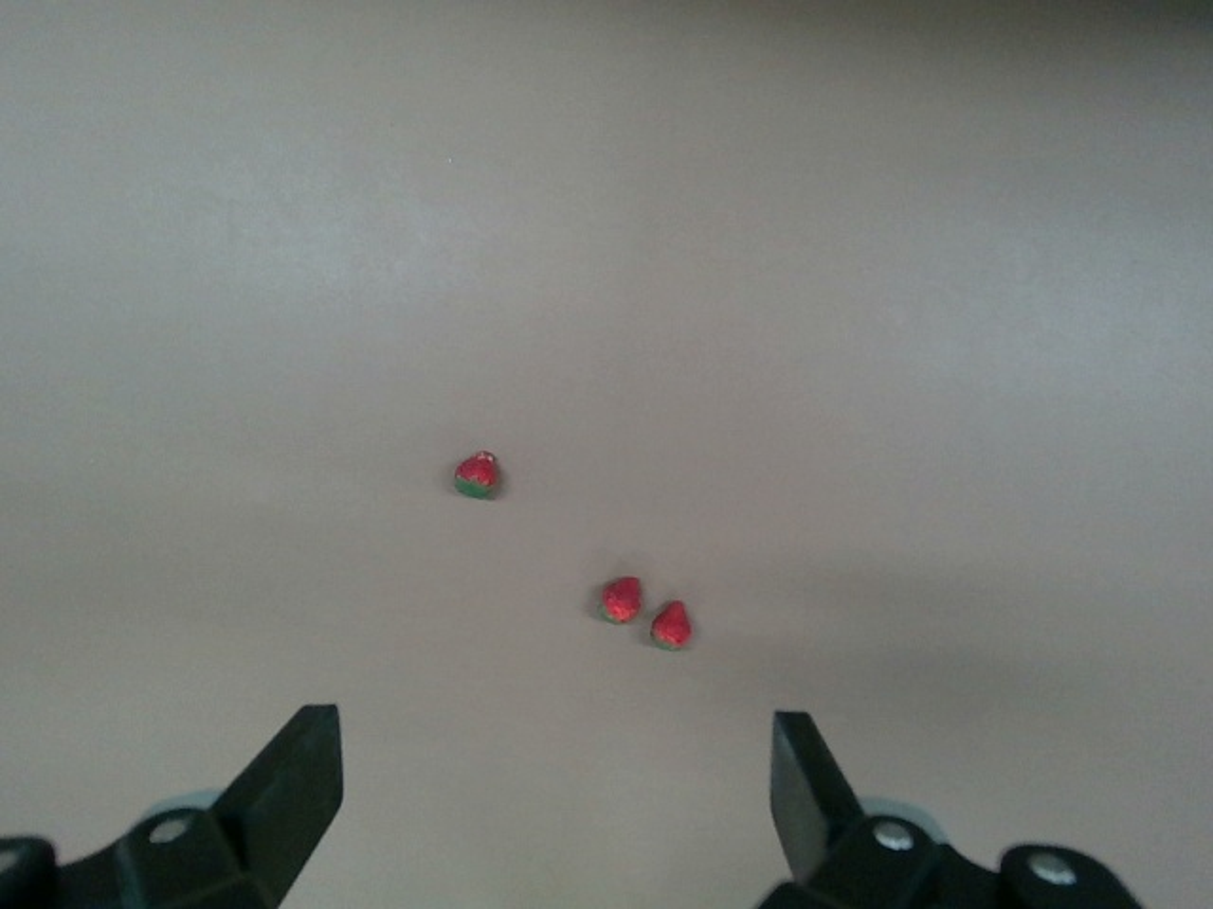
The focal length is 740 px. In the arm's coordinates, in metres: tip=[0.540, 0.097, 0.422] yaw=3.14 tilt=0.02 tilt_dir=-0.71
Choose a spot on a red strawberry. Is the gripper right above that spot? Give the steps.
Red strawberry: at (671, 625)
Spot straight below the gripper: (601, 476)
Offset right in the image ≈ 0.055 m
Offset up in the image ≈ -0.120 m
Image right, in the arm's axes = (cos(yaw), sin(yaw)) = (cos(3.14), sin(3.14)) = (-1.000, 0.002)
Image up, in the arm's axes = (-sin(yaw), cos(yaw)) = (-0.002, -1.000)
Move = offset right × image right + offset up × image up = 0.055 × (-1.000, 0.002) + (-0.120) × (-0.002, -1.000) = (-0.055, 0.120) m
New position = tip + move = (0.540, 0.097) + (-0.055, 0.120) = (0.485, 0.217) m
Length of the move = √((-0.055)² + 0.120²) = 0.132 m
Lined up (within 0.02 m)? 0.132 ≥ 0.02, so no
